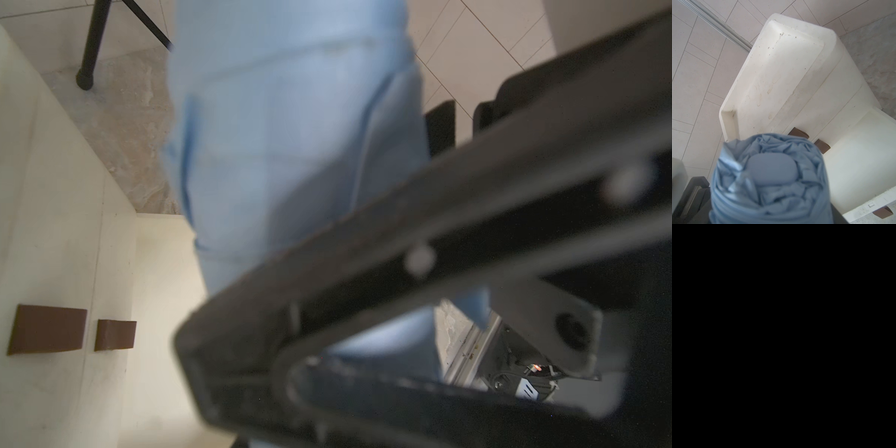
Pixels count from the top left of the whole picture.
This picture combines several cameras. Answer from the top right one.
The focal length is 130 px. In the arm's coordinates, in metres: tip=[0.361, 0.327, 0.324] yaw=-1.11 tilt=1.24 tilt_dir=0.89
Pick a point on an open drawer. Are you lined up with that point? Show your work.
Open drawer: at (875, 151)
Spot straight below the gripper: (870, 198)
Offset right in the image ≈ 0.021 m
Offset up in the image ≈ 0.090 m
Image right, in the arm's axes = (cos(yaw), sin(yaw)) = (cos(-1.11), sin(-1.11)) = (0.445, -0.896)
Image up, in the arm's axes = (-sin(yaw), cos(yaw)) = (0.896, 0.445)
Move = offset right × image right + offset up × image up = 0.021 × (0.445, -0.896) + 0.090 × (0.896, 0.445) = (0.090, 0.021) m
Target = tip + move = (0.361, 0.327) + (0.090, 0.021) = (0.451, 0.348) m
Distance to move = √(0.090² + 0.021²) = 0.092 m
Lined up (within 0.02 m)? 0.092 ≥ 0.02, so no
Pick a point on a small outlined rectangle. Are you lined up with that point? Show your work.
Small outlined rectangle: at (871, 204)
Spot straight below the gripper: (870, 198)
Offset right in the image ≈ -0.001 m
Offset up in the image ≈ -0.007 m
Image right, in the arm's axes = (cos(yaw), sin(yaw)) = (cos(-1.11), sin(-1.11)) = (0.445, -0.896)
Image up, in the arm's axes = (-sin(yaw), cos(yaw)) = (0.896, 0.445)
Move = offset right × image right + offset up × image up = -0.001 × (0.445, -0.896) + (-0.007) × (0.896, 0.445) = (-0.007, -0.002) m
Target = tip + move = (0.361, 0.327) + (-0.007, -0.002) = (0.354, 0.325) m
Distance to move = √((-0.007)² + (-0.002)²) = 0.007 m
Lined up (within 0.02 m)? 0.007 < 0.02, so yes
